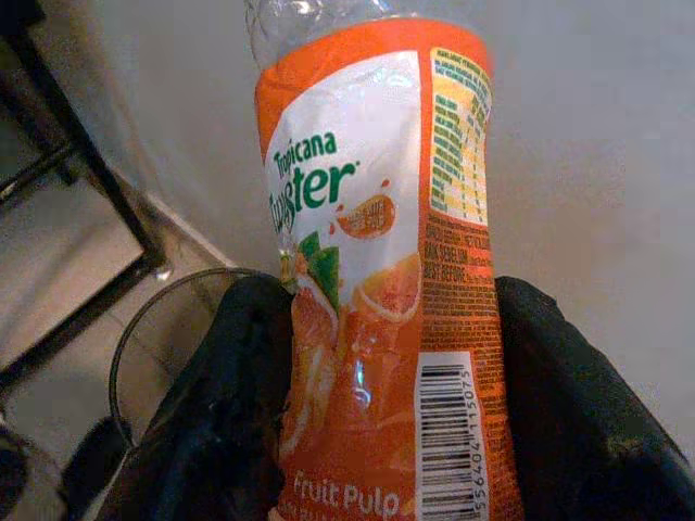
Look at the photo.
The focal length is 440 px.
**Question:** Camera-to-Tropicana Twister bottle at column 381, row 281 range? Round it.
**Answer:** roughly 3 inches

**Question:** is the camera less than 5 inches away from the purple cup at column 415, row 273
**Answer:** not visible

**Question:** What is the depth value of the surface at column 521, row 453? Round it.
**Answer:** roughly 3 inches

